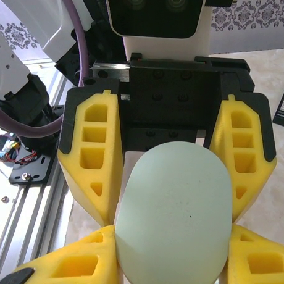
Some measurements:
Q: At what distance from the camera does the case at (173, 216) appear? (in meters)
A: That's 0.082m.
Q: From the hand camera, give the case at (173, 216)'s vertical offset from the gripper centerline. (in meters)
A: Approximately 0.017m up.
